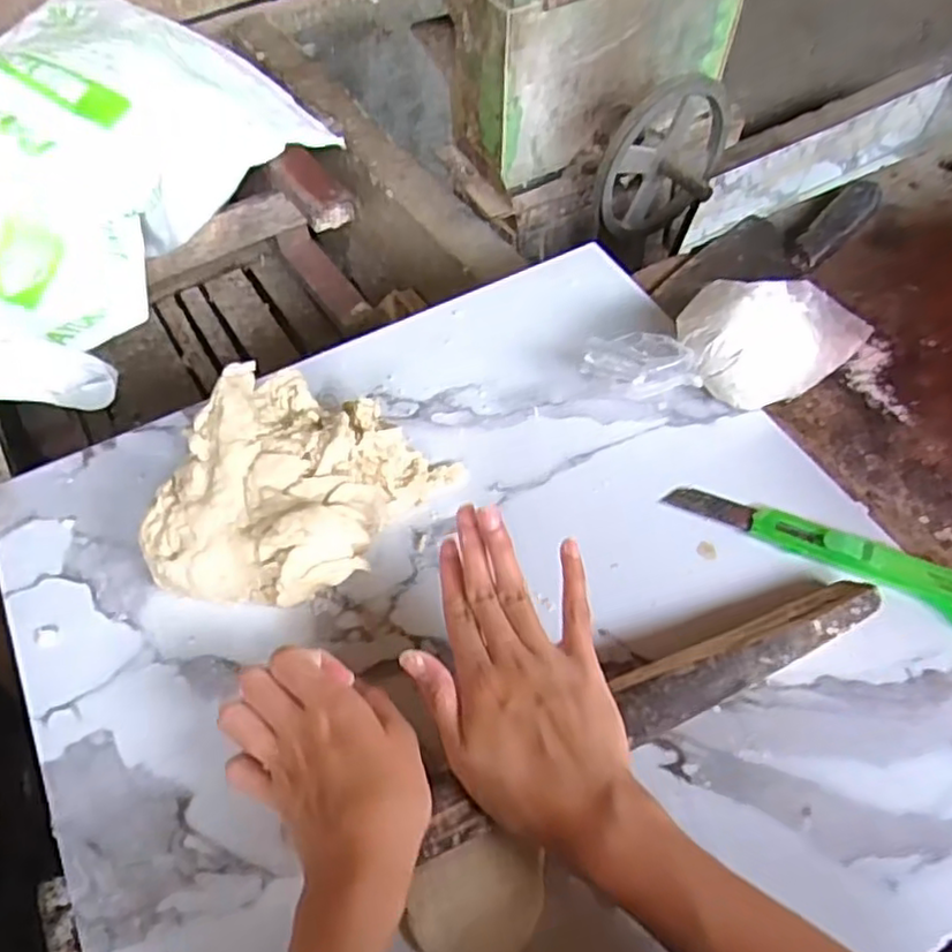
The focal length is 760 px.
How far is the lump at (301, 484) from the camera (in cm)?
45.8
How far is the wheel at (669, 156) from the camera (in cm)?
93.5
